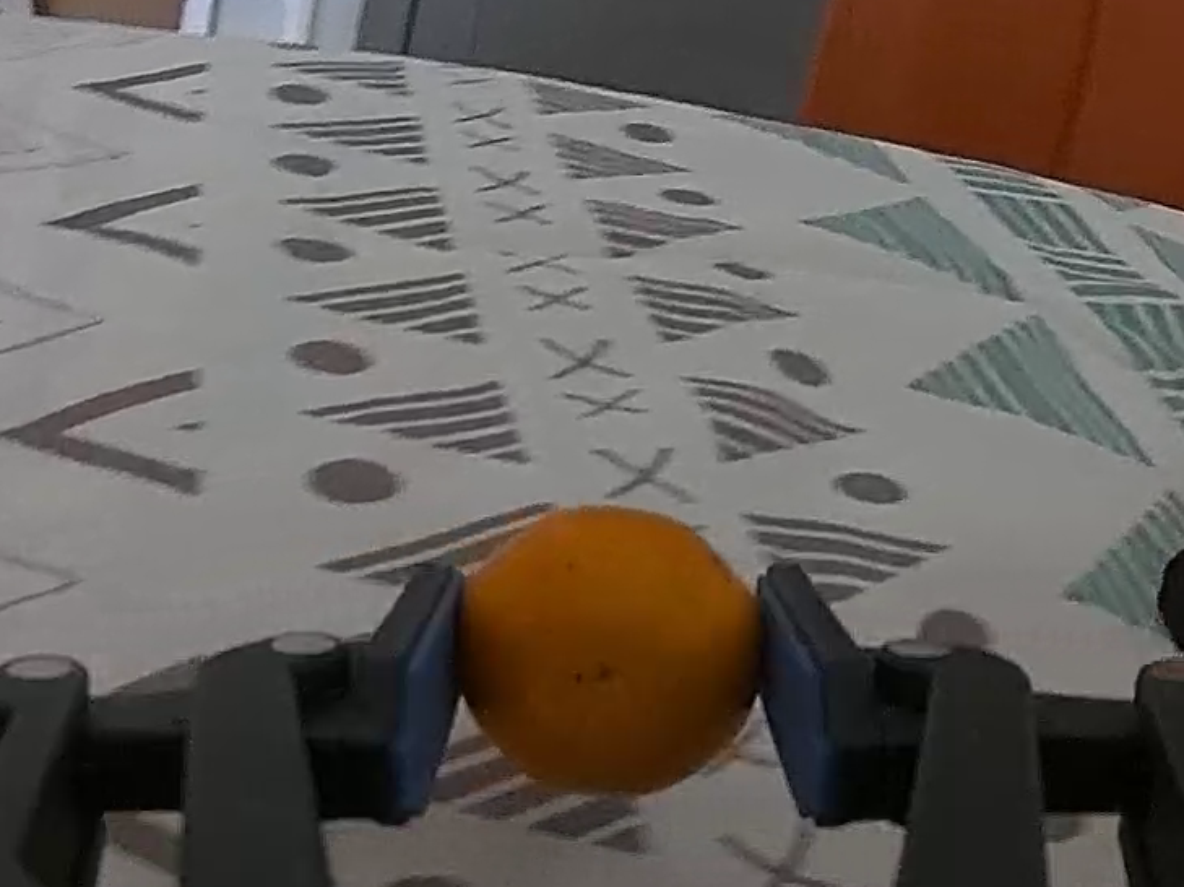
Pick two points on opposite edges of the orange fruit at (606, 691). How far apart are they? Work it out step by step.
True size ≈ 3.3 cm
Edges: (602, 791), (614, 507)
Size in pixels = √((614 − 602)² + (791 − 507)²) = 284 px
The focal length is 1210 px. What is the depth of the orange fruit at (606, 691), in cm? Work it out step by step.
Distance = focal length × true size / size in pixels = 1210 × 3.3 / 284 = 14.1 cm
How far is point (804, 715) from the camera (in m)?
0.112
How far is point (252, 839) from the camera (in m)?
0.070
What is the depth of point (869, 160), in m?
0.474
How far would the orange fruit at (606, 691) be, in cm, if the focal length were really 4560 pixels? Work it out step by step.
Distance = focal length × true size / size in pixels = 4560 × 3.3 / 284 = 53.0 cm
